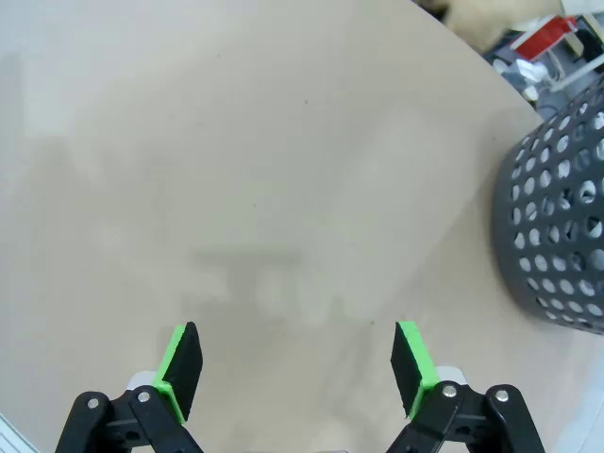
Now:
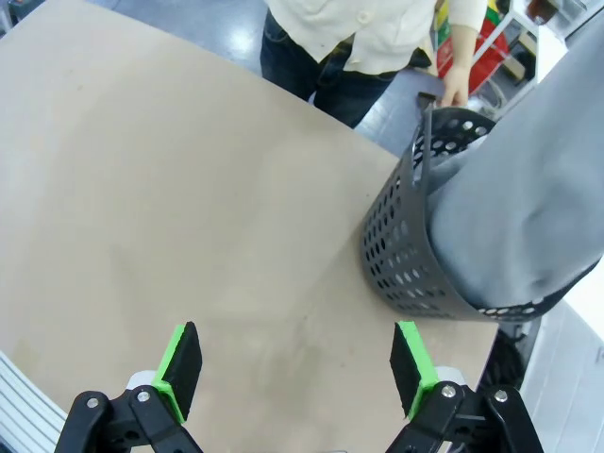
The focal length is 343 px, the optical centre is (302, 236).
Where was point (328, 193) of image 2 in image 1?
[446, 125]
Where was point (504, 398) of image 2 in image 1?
on the gripper
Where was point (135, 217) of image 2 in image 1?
[132, 126]
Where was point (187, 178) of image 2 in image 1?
[226, 70]
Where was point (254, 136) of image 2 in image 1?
[338, 24]
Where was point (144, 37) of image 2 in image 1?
out of view
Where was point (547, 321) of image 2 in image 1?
hidden
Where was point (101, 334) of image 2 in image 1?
[61, 322]
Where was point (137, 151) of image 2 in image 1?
[150, 28]
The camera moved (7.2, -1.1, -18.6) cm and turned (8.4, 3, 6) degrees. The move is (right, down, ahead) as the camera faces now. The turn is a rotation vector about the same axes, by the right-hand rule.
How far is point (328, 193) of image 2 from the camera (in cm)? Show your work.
In image 1: (446, 125)
Lens distortion: too large to triangulate
Depth by eye ≈ 49.6 cm
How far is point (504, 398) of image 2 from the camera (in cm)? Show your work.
In image 1: it moves with the camera, so can't triangulate
Depth by eye ≈ 8.0 cm
